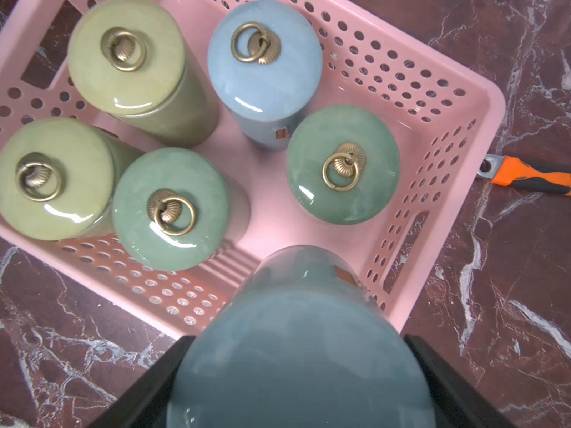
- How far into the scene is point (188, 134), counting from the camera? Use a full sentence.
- From the viewpoint of this photo, point (188, 134) is 22.9 cm away.
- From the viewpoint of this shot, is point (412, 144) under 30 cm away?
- Yes
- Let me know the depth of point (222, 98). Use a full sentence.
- Along the camera's viewing axis, point (222, 98) is 16.9 cm out.
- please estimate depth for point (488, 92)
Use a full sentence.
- Point (488, 92) lies at roughly 16.5 cm from the camera.
